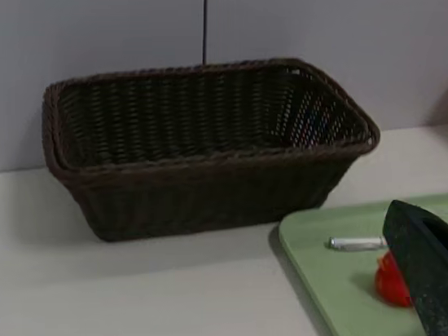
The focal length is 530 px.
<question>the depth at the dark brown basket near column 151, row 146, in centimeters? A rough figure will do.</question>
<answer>60 centimeters</answer>
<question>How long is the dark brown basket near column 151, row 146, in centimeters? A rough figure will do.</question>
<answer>29 centimeters</answer>
